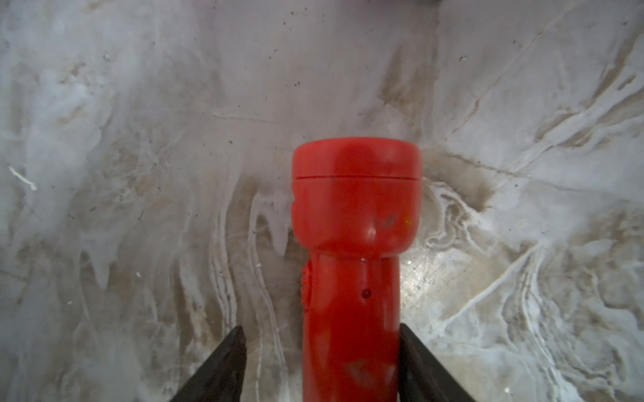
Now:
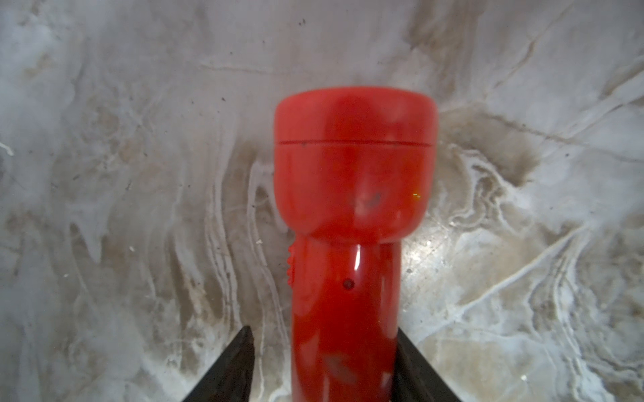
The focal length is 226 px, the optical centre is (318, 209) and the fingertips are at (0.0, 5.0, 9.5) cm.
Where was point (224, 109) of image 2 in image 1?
[231, 150]
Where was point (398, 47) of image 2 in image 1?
[374, 103]
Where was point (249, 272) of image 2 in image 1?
[248, 294]
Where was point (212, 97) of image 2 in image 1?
[221, 140]
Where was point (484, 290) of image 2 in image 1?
[462, 305]
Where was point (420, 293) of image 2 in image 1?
[405, 309]
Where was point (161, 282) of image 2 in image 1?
[164, 306]
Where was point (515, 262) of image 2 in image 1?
[485, 278]
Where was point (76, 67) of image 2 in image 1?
[105, 116]
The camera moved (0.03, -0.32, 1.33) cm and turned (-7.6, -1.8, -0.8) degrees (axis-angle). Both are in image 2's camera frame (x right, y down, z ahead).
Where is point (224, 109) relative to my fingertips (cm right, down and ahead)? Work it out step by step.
In image 1: (231, 150)
Lens distortion: small
Corrected for the turn = (231, 150) rotated by (7.6, 1.8, 0.8) degrees = (236, 116)
Parallax in x = 236 - 224 = 12 px
Pixels from centre = 236 - 318 = -82 px
Depth = (focal length × move right - pixels from centre × move ahead) / parallax = (226 × 0.03 - (-82) × 1.33) / 12 = (6.78 - (-109.06)) / 12 = 115.84 / 12 = 9.7 cm
Right of the camera ≈ -4.0 cm
Down from the camera ≈ -4.0 cm
From the fingertips = (right, down, depth) - fingertips = (-4.0, -4.0, 9.7) - (0.0, 5.0, 9.5) = (-4.0, -9.0, 0.2) cm
Would the fingertips close on that exact spot? no
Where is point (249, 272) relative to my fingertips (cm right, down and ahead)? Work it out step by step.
In image 1: (248, 294)
Lens distortion: small, but non-square pixels can throw off triangulation
Estimated depth ≈ 10.3 cm
Right of the camera ≈ -3.1 cm
Down from the camera ≈ 2.7 cm
From the fingertips = (right, down, depth) - fingertips = (-3.1, 2.7, 10.3) - (0.0, 5.0, 9.5) = (-3.1, -2.3, 0.8) cm
Would the fingertips close on that exact spot? no
